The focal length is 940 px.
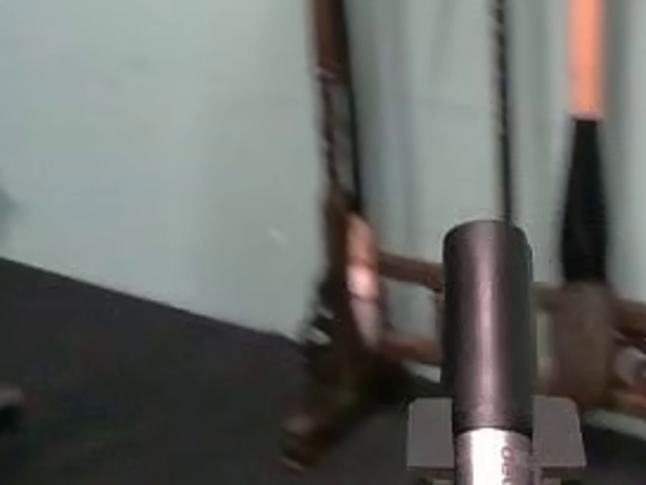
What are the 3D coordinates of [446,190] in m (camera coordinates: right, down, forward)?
(0.071, -0.030, 0.530)

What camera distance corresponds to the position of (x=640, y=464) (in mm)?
474

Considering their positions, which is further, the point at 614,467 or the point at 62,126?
the point at 62,126

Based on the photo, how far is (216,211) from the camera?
66.5 centimetres

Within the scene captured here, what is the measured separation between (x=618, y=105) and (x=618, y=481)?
188 millimetres

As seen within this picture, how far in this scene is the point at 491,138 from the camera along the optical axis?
0.50m

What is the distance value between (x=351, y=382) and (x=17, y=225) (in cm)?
42.3

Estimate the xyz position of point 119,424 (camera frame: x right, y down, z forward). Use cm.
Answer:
(-11.6, 10.4, 57.8)

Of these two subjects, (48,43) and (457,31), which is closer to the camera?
(457,31)

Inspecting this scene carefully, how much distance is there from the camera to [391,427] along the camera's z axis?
1.761ft

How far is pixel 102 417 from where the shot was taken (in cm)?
58.6

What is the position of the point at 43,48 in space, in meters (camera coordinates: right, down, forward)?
(-0.211, -0.150, 0.731)

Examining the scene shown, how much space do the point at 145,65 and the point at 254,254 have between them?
0.15m

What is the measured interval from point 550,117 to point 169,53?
28.9cm

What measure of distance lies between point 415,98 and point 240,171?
16.1 centimetres

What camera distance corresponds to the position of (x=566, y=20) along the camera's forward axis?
44.4 centimetres

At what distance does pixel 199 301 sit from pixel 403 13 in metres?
0.29

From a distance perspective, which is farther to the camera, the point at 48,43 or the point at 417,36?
the point at 48,43

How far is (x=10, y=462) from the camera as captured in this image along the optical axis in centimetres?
55.9

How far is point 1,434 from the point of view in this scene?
0.40m

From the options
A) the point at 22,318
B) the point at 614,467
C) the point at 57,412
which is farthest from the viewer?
the point at 22,318

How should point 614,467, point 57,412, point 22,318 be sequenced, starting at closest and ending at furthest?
point 614,467 → point 57,412 → point 22,318

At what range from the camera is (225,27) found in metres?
0.60
